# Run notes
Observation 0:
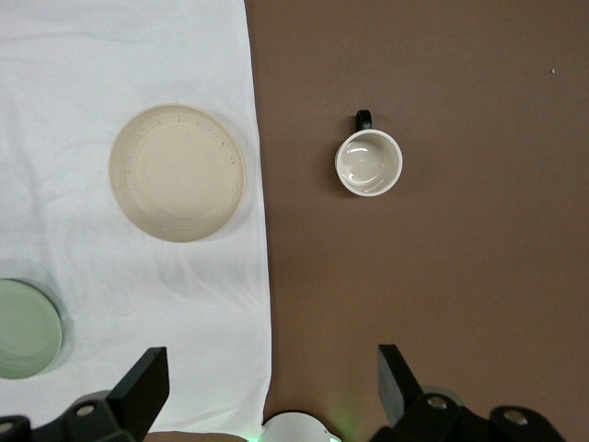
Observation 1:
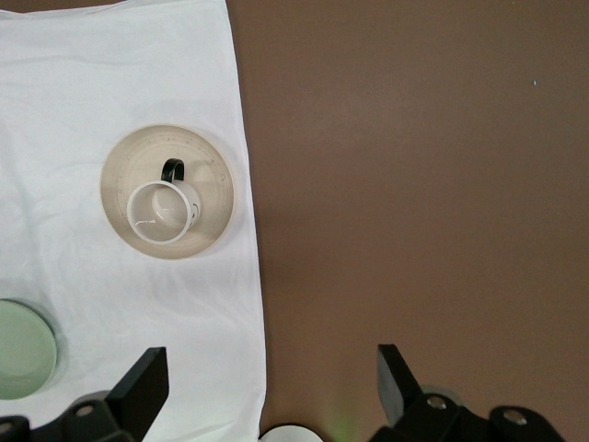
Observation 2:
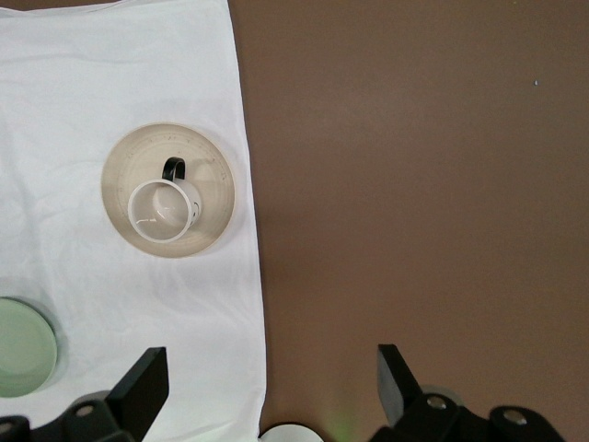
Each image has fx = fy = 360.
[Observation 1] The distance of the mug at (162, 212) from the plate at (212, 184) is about 10 centimetres.
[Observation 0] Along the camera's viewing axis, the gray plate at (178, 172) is 59 centimetres out.
